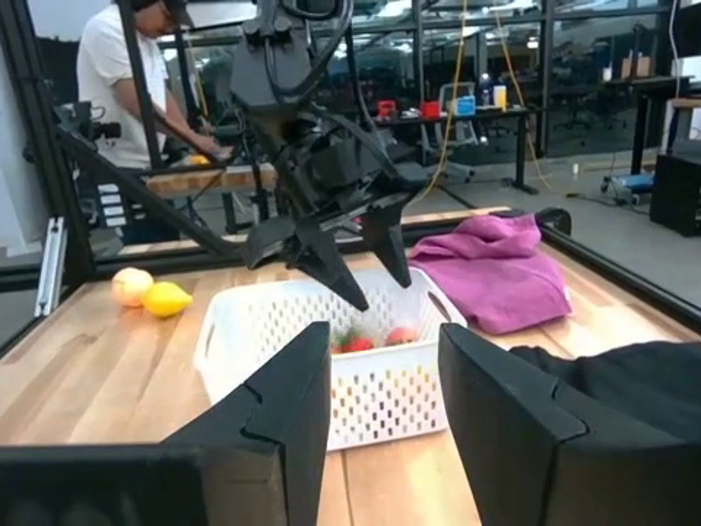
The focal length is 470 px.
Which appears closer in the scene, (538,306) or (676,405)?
(676,405)

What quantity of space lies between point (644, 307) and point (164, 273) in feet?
2.178

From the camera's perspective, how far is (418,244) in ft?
2.471

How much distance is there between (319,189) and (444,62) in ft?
12.549

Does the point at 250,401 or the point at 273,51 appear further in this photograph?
the point at 273,51

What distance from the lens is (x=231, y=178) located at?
173.4 centimetres

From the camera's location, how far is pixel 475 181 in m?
4.587

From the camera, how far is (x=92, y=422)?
1.340 feet

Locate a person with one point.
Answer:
(151, 88)

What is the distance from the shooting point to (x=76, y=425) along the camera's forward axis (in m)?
0.406

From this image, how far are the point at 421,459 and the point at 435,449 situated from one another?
16 millimetres

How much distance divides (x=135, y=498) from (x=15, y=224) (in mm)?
4260

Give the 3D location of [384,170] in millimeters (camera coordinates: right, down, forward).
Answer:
(29, -78, 402)

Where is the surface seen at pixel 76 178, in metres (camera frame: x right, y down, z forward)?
(-0.421, -0.129, 0.727)

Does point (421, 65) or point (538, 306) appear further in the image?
point (421, 65)

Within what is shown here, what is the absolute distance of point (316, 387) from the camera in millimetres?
77

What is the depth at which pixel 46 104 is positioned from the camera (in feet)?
2.157

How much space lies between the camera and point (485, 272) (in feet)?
2.041
